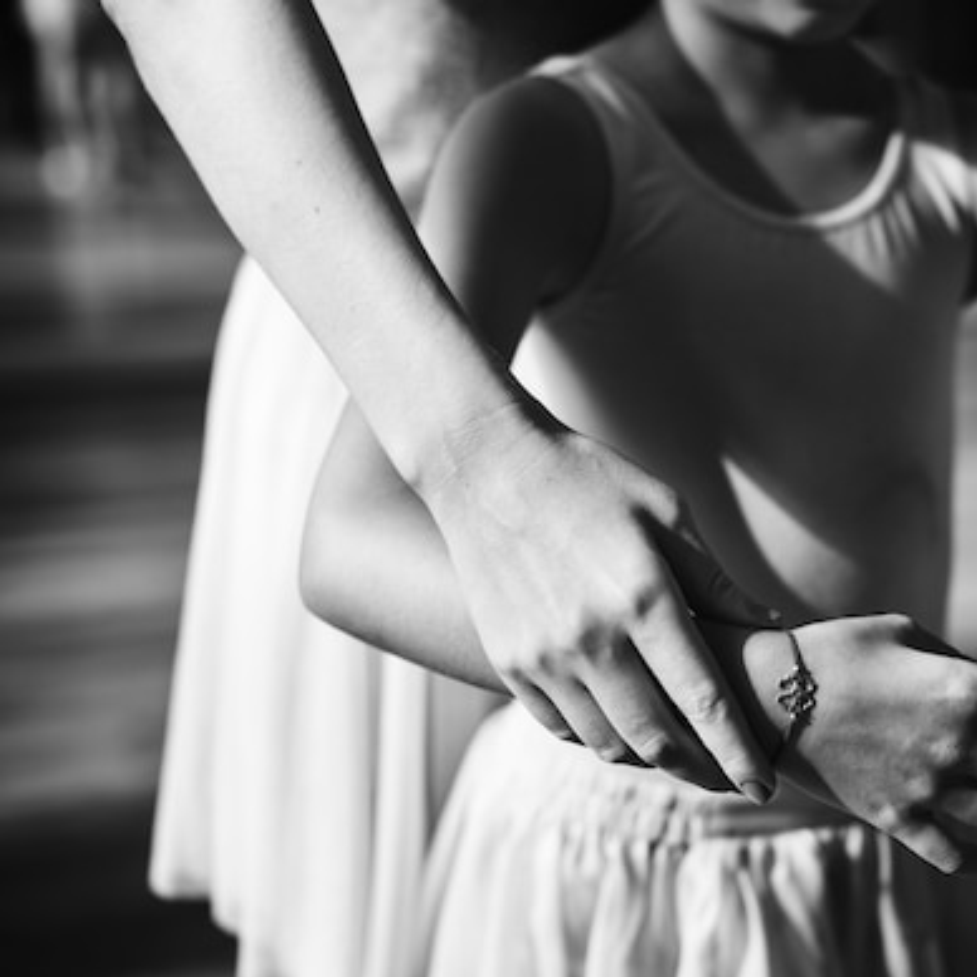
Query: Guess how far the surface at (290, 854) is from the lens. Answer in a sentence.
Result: The surface at (290, 854) is at a depth of 167 centimeters.
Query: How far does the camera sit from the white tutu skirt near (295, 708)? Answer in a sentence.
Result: From the viewpoint of this photo, the white tutu skirt near (295, 708) is 166 centimeters away.
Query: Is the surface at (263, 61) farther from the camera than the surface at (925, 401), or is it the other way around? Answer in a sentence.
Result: Of the pair the surface at (263, 61) and the surface at (925, 401), the one farther out is the surface at (925, 401).
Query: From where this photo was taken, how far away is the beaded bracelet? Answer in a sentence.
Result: In camera coordinates, the beaded bracelet has a depth of 114 centimeters.
